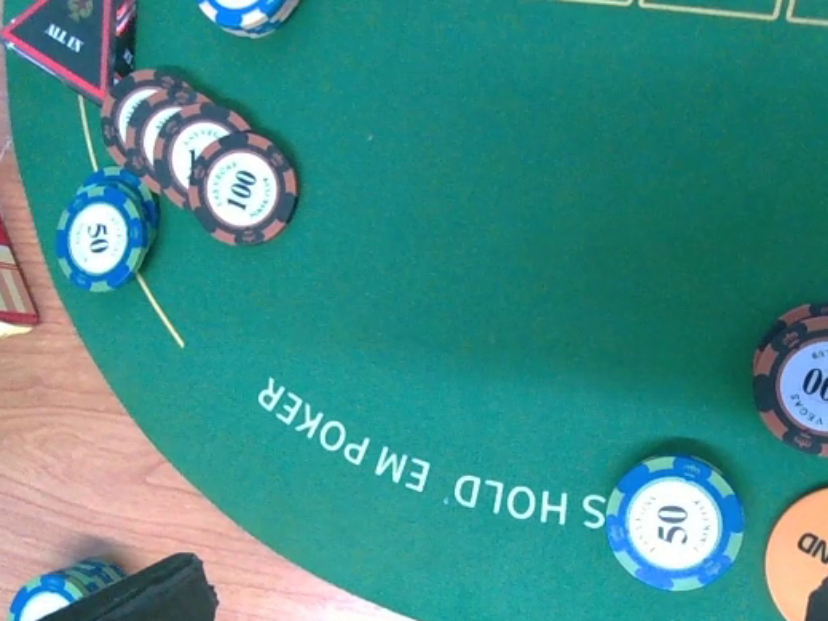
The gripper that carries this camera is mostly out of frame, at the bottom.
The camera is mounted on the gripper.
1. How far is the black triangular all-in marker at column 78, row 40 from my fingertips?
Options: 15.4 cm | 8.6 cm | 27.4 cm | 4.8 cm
27.4 cm
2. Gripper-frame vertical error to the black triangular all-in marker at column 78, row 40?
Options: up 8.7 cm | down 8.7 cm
up 8.7 cm
